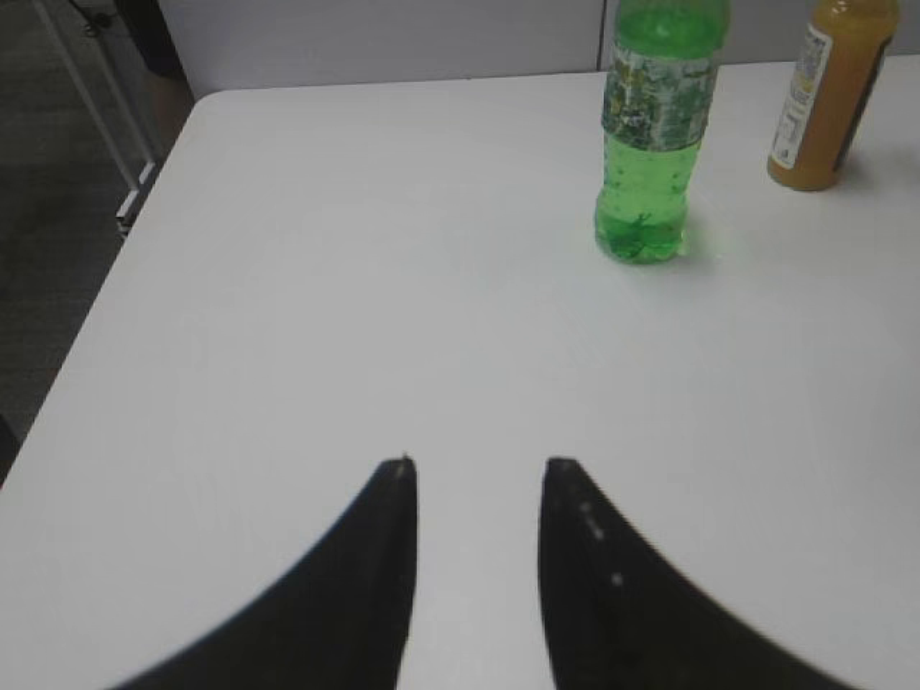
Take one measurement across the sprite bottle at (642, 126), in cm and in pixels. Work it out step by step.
Real size ≈ 5.6 cm
Edge pixels: (603, 120), (701, 135)
Size in the image = √((701 - 603)² + (135 - 120)²) = 99 px
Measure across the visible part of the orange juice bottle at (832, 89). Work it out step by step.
Real size ≈ 4.8 cm
Edge pixels: (794, 75), (865, 102)
Size in the image = √((865 - 794)² + (102 - 75)²) = 76 px
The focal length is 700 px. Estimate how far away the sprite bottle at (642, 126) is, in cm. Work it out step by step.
Distance from the camera = focal length · real size / size in the image = 700 · 5.6 / 99 = 39.6 cm
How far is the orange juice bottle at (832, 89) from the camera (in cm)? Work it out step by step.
Distance from the camera = focal length · real size / size in the image = 700 · 4.8 / 76 = 44.2 cm
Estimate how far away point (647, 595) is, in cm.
7.7
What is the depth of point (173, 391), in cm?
40.9
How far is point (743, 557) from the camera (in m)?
0.337
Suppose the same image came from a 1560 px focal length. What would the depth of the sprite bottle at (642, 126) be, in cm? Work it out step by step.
Distance from the camera = focal length · real size / size in the image = 1560 · 5.6 / 99 = 88.2 cm
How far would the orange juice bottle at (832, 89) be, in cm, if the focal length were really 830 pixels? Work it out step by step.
Distance from the camera = focal length · real size / size in the image = 830 · 4.8 / 76 = 52.4 cm
